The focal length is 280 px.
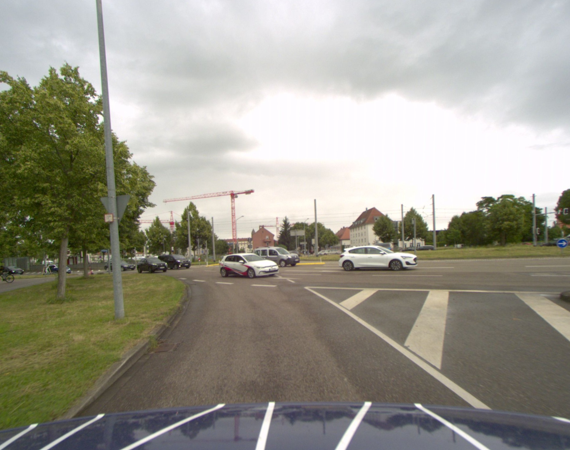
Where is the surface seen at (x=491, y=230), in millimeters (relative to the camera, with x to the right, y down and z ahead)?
(49624, 1694, 71619)

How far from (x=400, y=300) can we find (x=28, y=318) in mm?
11096

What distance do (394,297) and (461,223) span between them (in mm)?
86608

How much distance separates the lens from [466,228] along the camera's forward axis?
8196 centimetres

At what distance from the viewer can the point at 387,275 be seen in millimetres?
14548

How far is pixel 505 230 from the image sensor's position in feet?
229

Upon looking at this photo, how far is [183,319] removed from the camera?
710 centimetres

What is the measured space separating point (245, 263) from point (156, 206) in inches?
375

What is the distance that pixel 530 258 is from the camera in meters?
19.3

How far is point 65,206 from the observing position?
9.93 m

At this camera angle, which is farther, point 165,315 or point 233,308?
point 233,308

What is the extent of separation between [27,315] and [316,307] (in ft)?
30.0

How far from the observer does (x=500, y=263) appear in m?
17.9

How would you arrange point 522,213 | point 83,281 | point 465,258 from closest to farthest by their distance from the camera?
point 465,258, point 83,281, point 522,213

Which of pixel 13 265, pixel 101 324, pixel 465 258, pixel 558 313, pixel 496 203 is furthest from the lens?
pixel 496 203

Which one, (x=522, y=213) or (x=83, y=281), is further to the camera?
(x=522, y=213)

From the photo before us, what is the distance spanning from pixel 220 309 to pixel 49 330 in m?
4.19

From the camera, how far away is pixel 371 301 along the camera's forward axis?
8.17 meters

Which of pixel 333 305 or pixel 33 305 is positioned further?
pixel 33 305

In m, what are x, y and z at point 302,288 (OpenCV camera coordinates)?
(0.69, 2.63, 11.46)

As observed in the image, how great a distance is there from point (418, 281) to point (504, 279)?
116 inches

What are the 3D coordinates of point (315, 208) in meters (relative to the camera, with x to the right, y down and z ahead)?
(4.45, -2.22, 43.03)

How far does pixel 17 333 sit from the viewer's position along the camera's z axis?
6292mm
